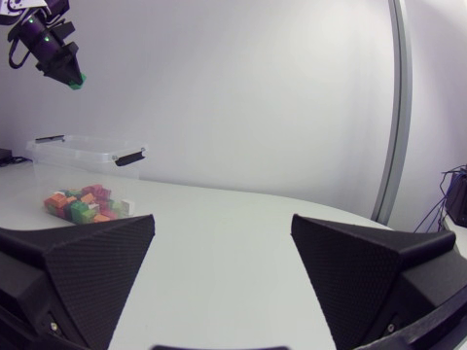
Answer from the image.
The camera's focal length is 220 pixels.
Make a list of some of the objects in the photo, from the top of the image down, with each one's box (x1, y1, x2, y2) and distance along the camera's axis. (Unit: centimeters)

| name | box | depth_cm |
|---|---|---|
| clear plastic bin | [26, 135, 147, 224] | 38.1 |
| colored block | [93, 188, 111, 200] | 40.4 |
| colored block | [47, 193, 66, 208] | 40.4 |
| colored block | [121, 199, 135, 217] | 48.0 |
| colored block | [81, 210, 96, 224] | 40.7 |

